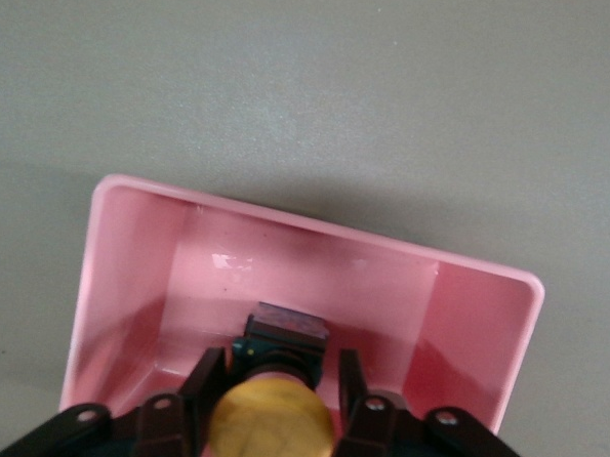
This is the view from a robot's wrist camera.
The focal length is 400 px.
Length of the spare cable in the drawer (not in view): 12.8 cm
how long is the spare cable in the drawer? The spare cable is 12.8 cm long.
Where along the depth axis is the spot near (270, 424), counting from the camera? In centimetres, please. about 11.6 cm
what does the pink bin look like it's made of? It looks like it's made of smooth, glossy plastic.
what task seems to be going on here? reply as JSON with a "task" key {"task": "placing an object into or picking it from a pink bin"}
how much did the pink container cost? Can't tell from the photo.
